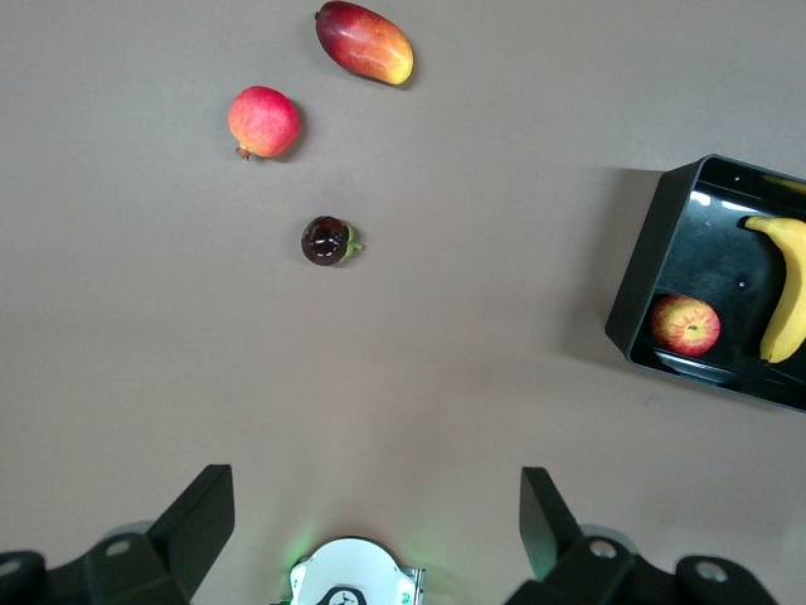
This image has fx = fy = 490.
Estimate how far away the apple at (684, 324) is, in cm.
59.7
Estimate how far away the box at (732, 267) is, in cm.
61.6
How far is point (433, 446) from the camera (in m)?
0.697
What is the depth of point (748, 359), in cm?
65.0
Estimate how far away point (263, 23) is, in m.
0.591
